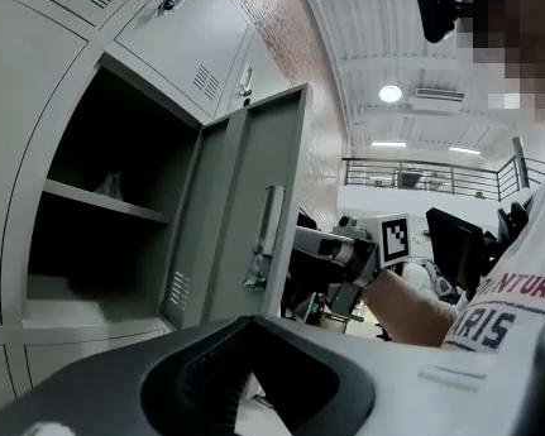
[request] Order point column 372, row 129 and point column 249, row 78 by distance to the camera: which is closest? Reply in plain English.
[reply] Weighing point column 372, row 129 against point column 249, row 78 for camera distance, the nearer is point column 249, row 78.
[request] depth check: point column 239, row 68 vs point column 186, row 156, which is farther
Reply in plain English.
[reply] Of point column 239, row 68 and point column 186, row 156, the camera is farther from point column 239, row 68.
[request] which one is more distant point column 367, row 238 or point column 315, row 171
Reply in plain English.
[reply] Looking at point column 367, row 238 and point column 315, row 171, the one further back is point column 315, row 171.
[request] How far off is point column 385, row 92 from whoever took this picture? No need to be exact. Reply in plain English.
[reply] From the lens, point column 385, row 92 is about 3.64 metres away.
[request] Distance from point column 385, row 92 to point column 372, row 129? No need to be exact. Reply in plain English.
[reply] The real-world distance between point column 372, row 129 and point column 385, row 92 is approximately 1.84 metres.
[request] dist point column 249, row 78 to point column 186, row 156? No need to be exact. Reply in plain English.
[reply] Measured in 3D, the distance from point column 249, row 78 to point column 186, row 156 is 0.34 metres.
